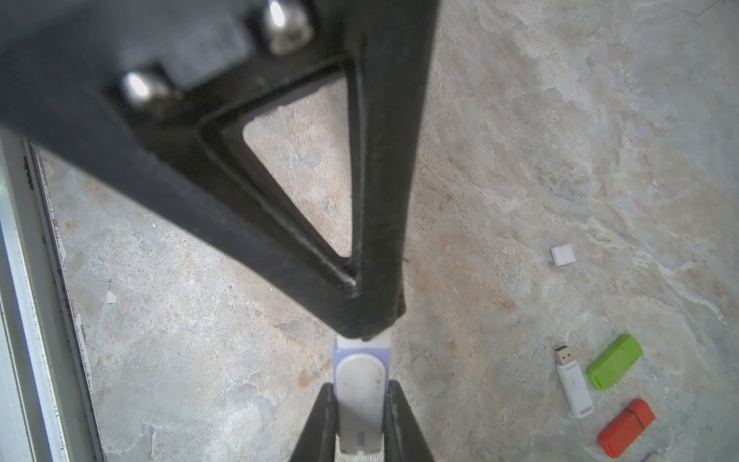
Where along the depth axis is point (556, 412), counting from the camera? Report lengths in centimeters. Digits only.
22.4
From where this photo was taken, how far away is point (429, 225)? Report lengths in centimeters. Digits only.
23.4
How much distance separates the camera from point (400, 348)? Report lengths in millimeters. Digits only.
213
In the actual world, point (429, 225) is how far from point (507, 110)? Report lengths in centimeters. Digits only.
14.3
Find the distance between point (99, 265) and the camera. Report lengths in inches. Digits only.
7.5
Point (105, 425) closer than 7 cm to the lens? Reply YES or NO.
NO
